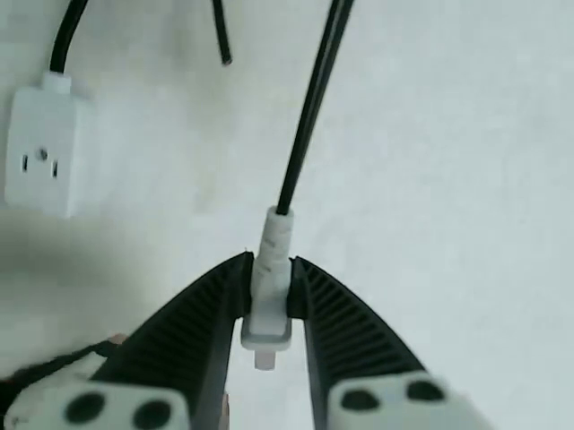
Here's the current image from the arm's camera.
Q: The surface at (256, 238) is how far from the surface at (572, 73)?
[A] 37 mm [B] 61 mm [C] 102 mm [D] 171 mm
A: [D] 171 mm
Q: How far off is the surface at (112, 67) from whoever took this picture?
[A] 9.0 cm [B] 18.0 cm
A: [B] 18.0 cm
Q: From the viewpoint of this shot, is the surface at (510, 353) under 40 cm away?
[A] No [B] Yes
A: [B] Yes
